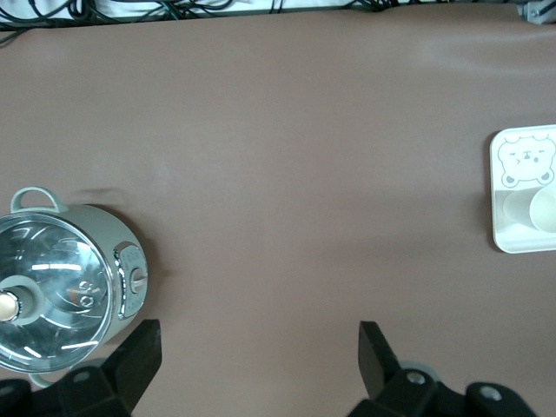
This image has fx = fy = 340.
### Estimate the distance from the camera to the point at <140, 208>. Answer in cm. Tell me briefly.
Roughly 61.5 cm.

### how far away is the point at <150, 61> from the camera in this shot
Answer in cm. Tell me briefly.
Around 59.6 cm.

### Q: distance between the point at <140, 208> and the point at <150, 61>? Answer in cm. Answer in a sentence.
It comes to 26.5 cm.

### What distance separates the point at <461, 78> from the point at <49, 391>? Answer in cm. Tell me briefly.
Roughly 68.9 cm.

